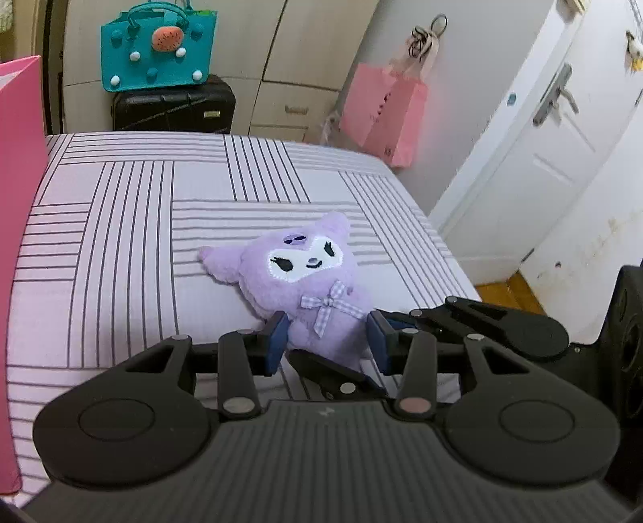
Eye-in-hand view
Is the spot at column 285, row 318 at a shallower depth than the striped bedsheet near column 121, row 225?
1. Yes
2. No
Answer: 1
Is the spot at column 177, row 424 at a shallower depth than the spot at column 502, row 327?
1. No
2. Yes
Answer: 2
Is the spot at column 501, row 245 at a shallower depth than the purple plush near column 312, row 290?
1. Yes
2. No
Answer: 2
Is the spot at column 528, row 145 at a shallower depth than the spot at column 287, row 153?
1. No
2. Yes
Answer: 1
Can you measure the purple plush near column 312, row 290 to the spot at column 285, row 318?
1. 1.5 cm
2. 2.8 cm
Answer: 2
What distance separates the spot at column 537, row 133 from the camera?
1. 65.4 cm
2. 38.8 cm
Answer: 1
